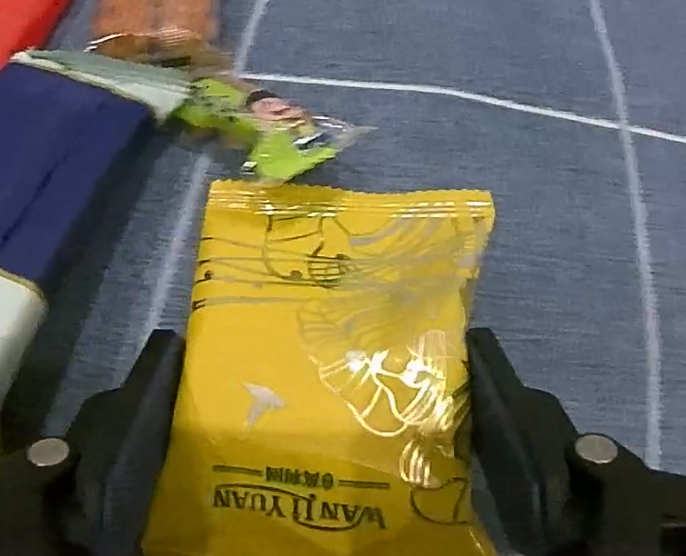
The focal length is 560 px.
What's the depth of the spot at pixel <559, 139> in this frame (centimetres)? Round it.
15

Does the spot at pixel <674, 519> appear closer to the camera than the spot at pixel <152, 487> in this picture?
Yes.

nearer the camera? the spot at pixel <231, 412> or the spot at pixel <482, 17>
spot at pixel <231, 412>

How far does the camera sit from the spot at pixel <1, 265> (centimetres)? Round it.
10

